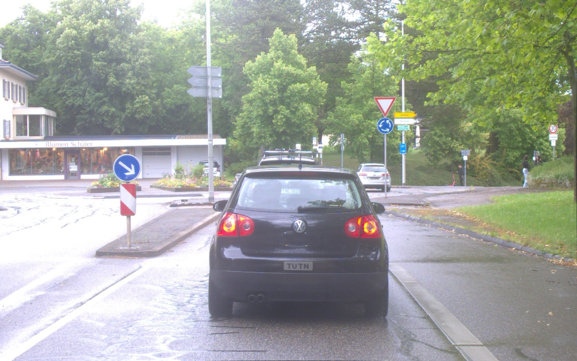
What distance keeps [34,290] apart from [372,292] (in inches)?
180

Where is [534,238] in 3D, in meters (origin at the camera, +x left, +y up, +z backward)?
(-4.66, -1.15, -19.33)

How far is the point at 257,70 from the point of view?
7324 cm

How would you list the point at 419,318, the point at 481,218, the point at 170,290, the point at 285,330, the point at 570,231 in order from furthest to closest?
the point at 481,218
the point at 570,231
the point at 170,290
the point at 419,318
the point at 285,330

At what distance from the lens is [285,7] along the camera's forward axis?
79927 millimetres

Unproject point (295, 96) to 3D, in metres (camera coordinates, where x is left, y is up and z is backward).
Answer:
(-0.62, 5.62, -72.72)

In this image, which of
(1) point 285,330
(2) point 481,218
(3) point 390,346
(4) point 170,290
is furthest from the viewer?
(2) point 481,218

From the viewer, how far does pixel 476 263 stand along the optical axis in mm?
15797

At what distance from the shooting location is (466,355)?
8.25 metres

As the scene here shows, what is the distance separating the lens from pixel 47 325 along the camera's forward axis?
9400 millimetres

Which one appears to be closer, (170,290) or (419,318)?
(419,318)

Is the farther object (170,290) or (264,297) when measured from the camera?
(170,290)

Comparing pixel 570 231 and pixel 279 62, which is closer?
pixel 570 231

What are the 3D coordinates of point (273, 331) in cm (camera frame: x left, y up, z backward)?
(12, -139, -933)

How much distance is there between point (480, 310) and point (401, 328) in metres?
1.80

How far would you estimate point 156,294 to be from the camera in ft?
38.2

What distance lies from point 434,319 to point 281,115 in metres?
63.5

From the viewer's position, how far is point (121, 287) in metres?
12.1

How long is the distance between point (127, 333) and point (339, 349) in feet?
6.50

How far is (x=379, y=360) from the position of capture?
8053mm

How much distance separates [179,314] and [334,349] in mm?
2221

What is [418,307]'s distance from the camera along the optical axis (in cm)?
1101

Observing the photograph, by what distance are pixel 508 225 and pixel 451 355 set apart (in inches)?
560
